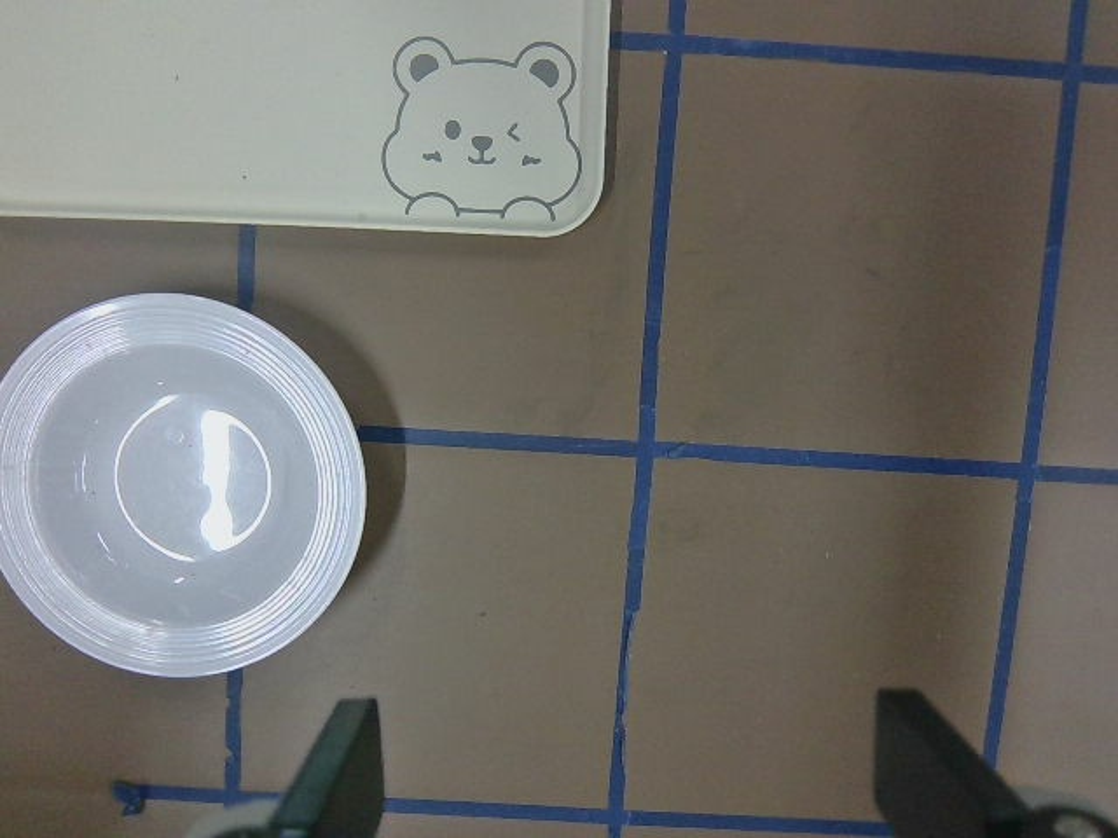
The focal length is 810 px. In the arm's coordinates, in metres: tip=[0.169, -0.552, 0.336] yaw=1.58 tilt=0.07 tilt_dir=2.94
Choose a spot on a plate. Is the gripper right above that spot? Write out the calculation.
Plate: at (184, 470)
Spot straight below the gripper: (576, 491)
Offset right in the picture: about -0.235 m
Offset up in the picture: about 0.019 m
Picture right, in the arm's axes = (cos(yaw), sin(yaw)) = (cos(1.58), sin(1.58)) = (-0.009, 1.000)
Picture up, in the arm's axes = (-sin(yaw), cos(yaw)) = (-1.000, -0.009)
Move = offset right * picture right + offset up * picture up = -0.235 * (-0.009, 1.000) + 0.019 * (-1.000, -0.009) = (-0.017, -0.235) m
New position = tip + move = (0.169, -0.552) + (-0.017, -0.235) = (0.152, -0.787) m
Distance to move = sqrt((-0.017)^2 + (-0.235)^2) = 0.236 m
Lined up (within 0.02 m)? 0.236 >= 0.02, so no
